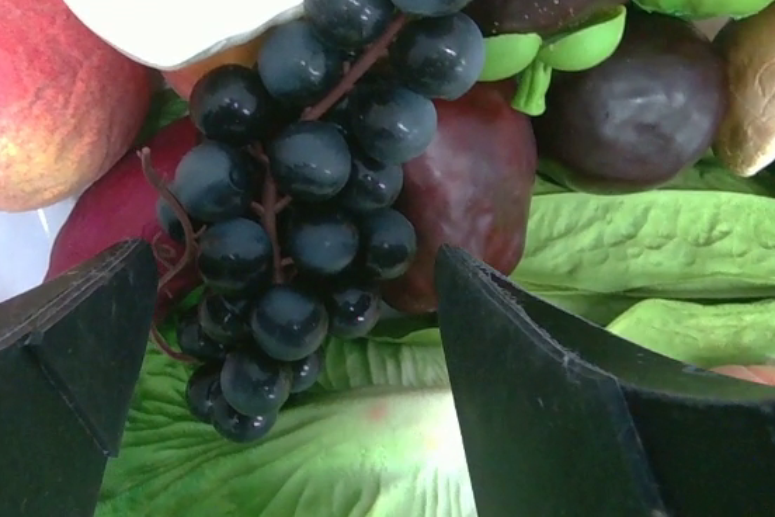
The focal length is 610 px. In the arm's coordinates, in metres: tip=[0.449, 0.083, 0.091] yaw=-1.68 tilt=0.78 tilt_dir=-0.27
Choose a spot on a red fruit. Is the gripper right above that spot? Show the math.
Red fruit: pixel (471, 179)
Spot straight below the gripper: (292, 254)
Offset right in the image ≈ 0.049 m
Offset up in the image ≈ 0.017 m
Image right, in the arm's axes = (cos(yaw), sin(yaw)) = (cos(-1.68), sin(-1.68)) = (-0.109, -0.994)
Image up, in the arm's axes = (-sin(yaw), cos(yaw)) = (0.994, -0.109)
Move = offset right · image right + offset up · image up = 0.049 · (-0.109, -0.994) + 0.017 · (0.994, -0.109) = (0.012, -0.051) m
Goal = tip + move = (0.449, 0.083) + (0.012, -0.051) = (0.461, 0.032) m
Distance to move = √(0.012² + (-0.051)²) = 0.052 m
Lined up (within 0.02 m)? 0.052 ≥ 0.02, so no
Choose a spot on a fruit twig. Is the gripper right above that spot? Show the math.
Fruit twig: pixel (375, 49)
Spot straight below the gripper: (292, 254)
Offset right in the image ≈ 0.015 m
Offset up in the image ≈ 0.047 m
Image right, in the arm's axes = (cos(yaw), sin(yaw)) = (cos(-1.68), sin(-1.68)) = (-0.109, -0.994)
Image up, in the arm's axes = (-sin(yaw), cos(yaw)) = (0.994, -0.109)
Move = offset right · image right + offset up · image up = 0.015 · (-0.109, -0.994) + 0.047 · (0.994, -0.109) = (0.045, -0.020) m
Goal = tip + move = (0.449, 0.083) + (0.045, -0.020) = (0.494, 0.063) m
Distance to move = √(0.045² + (-0.020)²) = 0.049 m
Lined up (within 0.02 m)? 0.049 ≥ 0.02, so no
